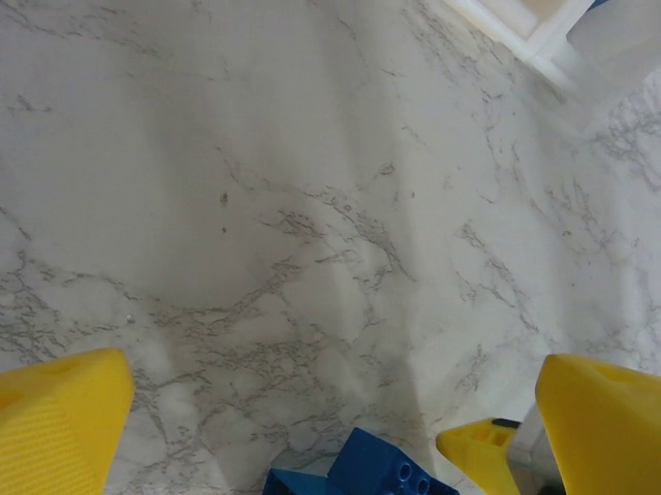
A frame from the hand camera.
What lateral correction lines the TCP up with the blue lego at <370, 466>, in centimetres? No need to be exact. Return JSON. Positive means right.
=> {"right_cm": 2}
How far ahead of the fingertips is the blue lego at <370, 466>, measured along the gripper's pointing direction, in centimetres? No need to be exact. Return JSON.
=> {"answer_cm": 6}
